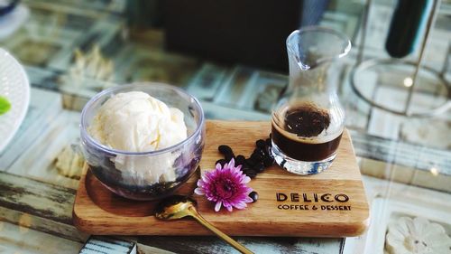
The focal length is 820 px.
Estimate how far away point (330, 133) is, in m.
0.616
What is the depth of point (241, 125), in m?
0.677
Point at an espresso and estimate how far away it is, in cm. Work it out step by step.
Pixel: (305, 134)
Edges: (272, 124), (338, 144)
Size in pixels = √((338 − 272)² + (144 − 124)²) = 69 px
True size ≈ 5.2 cm
Distance from the camera = focal length × true size ÷ size in pixels = 820 × 5.2 ÷ 69 = 61.8 cm
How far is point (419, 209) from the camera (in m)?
0.668
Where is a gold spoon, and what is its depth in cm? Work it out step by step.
Pixel: (189, 210)
Edges: (161, 202), (253, 253)
Size in pixels = √((253 − 161)² + (253 − 202)²) = 105 px
True size ≈ 7.6 cm
Distance from the camera = focal length × true size ÷ size in pixels = 820 × 7.6 ÷ 105 = 59.4 cm
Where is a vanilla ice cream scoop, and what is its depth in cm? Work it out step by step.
Pixel: (137, 123)
Edges: (93, 120), (186, 127)
Size in pixels = √((186 − 93)² + (127 − 120)²) = 93 px
True size ≈ 6.7 cm
Distance from the camera = focal length × true size ÷ size in pixels = 820 × 6.7 ÷ 93 = 59.1 cm
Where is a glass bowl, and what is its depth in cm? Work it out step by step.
Pixel: (151, 163)
Edges: (89, 169), (204, 125)
Size in pixels = √((204 − 89)² + (169 − 125)²) = 123 px
True size ≈ 8.8 cm
Distance from the camera = focal length × true size ÷ size in pixels = 820 × 8.8 ÷ 123 = 58.7 cm
